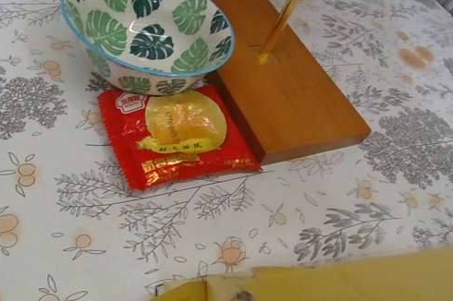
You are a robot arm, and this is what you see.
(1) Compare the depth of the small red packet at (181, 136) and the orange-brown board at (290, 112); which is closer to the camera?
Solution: The small red packet is the nearer one.
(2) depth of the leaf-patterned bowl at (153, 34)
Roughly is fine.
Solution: Looks like 31 cm.
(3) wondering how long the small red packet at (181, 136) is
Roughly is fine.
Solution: Approximately 9 cm.
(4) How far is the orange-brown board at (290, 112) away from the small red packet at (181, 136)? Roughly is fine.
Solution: Estimated: 10 cm.
